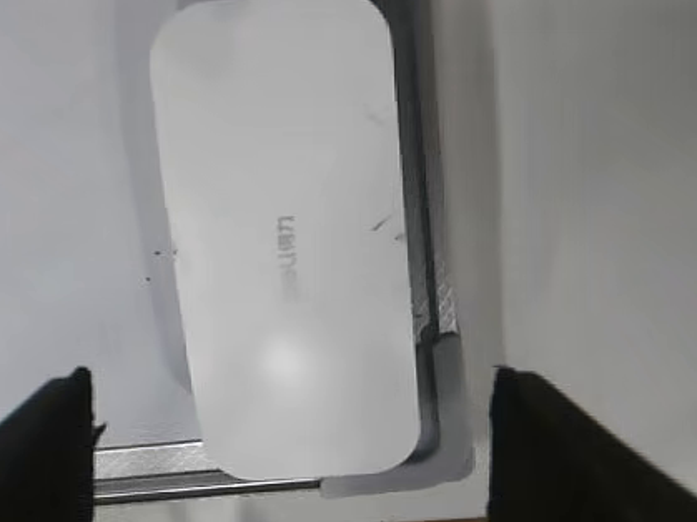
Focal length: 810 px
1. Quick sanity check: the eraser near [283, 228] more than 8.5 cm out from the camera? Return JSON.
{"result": true}
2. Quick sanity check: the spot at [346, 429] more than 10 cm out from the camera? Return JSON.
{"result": true}
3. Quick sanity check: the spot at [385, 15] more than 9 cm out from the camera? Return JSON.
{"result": true}
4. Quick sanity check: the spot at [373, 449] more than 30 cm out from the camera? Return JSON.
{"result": false}
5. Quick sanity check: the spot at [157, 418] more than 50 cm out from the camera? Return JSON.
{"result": false}
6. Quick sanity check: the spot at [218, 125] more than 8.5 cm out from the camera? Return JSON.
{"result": true}
